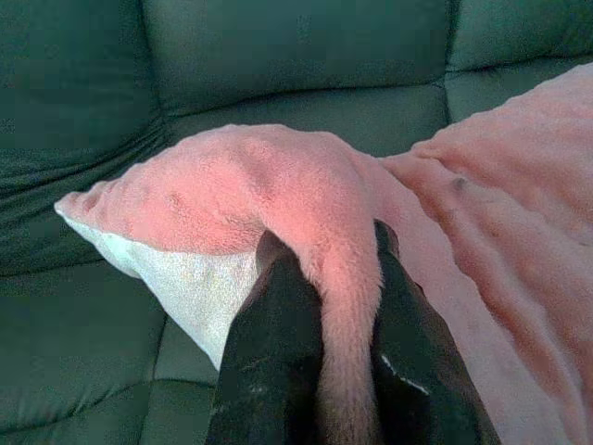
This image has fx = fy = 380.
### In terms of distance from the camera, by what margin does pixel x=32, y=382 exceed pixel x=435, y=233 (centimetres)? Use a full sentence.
Measured from the camera, pixel x=32, y=382 sits behind pixel x=435, y=233 by 34.8 centimeters.

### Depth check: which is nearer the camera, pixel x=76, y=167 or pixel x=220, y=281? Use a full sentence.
Of pixel x=220, y=281 and pixel x=76, y=167, the one nearer the lens is pixel x=220, y=281.

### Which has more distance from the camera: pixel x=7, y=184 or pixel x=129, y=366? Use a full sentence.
In terms of distance to the camera, between pixel x=129, y=366 and pixel x=7, y=184 the larger belongs to pixel x=7, y=184.

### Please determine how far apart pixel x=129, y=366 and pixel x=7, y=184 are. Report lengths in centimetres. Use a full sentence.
The estimated distance from pixel x=7, y=184 to pixel x=129, y=366 is 35.7 centimeters.

